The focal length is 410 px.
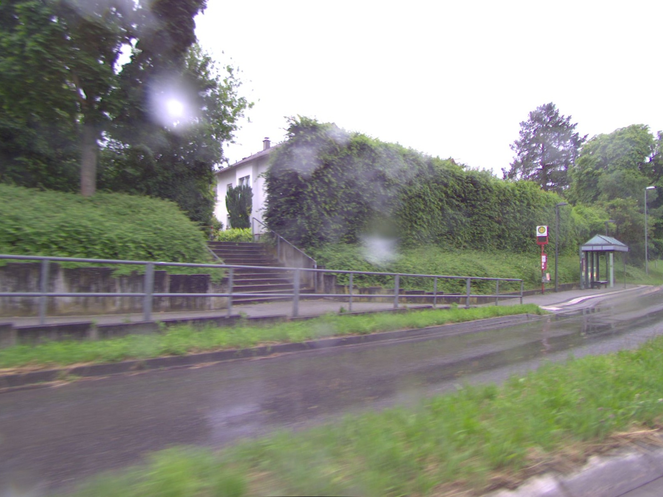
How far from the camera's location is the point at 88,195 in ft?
32.9

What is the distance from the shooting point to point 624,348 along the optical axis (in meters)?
5.80

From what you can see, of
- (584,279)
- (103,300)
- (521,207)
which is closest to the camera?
(103,300)

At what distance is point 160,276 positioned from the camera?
28.7ft

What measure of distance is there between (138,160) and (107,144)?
160 cm

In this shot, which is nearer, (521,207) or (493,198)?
(493,198)

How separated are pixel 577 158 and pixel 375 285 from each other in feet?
148

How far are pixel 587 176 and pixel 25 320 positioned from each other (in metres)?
53.1

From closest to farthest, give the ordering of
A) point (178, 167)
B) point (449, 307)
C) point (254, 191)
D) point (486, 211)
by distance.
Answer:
point (449, 307) < point (178, 167) < point (486, 211) < point (254, 191)

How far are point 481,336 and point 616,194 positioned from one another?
44.0 m

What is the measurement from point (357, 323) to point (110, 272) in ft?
16.8

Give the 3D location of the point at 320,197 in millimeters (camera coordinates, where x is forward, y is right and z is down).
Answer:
(13826, -371, -1649)

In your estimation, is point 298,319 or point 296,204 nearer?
point 298,319

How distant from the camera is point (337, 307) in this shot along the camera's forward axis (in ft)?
30.1

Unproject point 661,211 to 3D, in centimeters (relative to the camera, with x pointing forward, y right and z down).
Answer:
(4370, 3390, -361)

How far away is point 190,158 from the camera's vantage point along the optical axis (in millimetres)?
16151

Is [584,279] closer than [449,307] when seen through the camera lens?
No

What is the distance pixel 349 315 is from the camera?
343 inches

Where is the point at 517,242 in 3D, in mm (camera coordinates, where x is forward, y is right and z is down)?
(24259, 10759, -309)

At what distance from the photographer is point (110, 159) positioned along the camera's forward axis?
14746mm

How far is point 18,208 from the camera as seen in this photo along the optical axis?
7.91 m

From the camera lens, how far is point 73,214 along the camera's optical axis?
834 centimetres

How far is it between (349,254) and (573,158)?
46.2 meters
